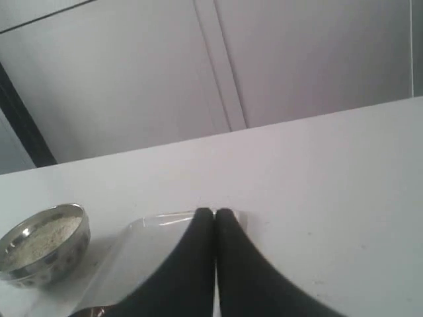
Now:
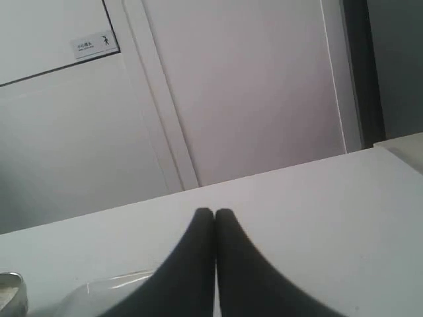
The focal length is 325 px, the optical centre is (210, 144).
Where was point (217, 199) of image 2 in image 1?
[268, 142]
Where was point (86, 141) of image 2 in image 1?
[134, 77]
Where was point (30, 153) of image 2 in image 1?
[81, 87]
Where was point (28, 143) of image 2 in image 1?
[78, 78]
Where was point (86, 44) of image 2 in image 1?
out of view
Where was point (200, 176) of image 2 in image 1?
[247, 115]
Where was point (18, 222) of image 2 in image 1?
[74, 153]
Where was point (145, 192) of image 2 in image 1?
[191, 129]
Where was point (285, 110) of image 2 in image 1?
[346, 44]
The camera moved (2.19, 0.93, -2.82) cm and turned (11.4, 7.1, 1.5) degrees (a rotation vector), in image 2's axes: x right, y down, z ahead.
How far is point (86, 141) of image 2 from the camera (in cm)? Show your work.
Match in image 1: (134, 77)
Lens distortion: small
With the camera's turn undone = (134, 77) rotated by (-11.4, -7.1, -1.5) degrees = (91, 144)
Shift in x = 91 - 86 = 5 px, too small to triangulate
Depth ≈ 109.4 cm
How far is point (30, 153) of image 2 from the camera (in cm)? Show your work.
Match in image 1: (81, 87)
Lens distortion: small
With the camera's turn undone = (81, 87) rotated by (-11.4, -7.1, -1.5) degrees = (33, 155)
Shift in x = 33 - 30 = 3 px, too small to triangulate
Depth ≈ 112.4 cm
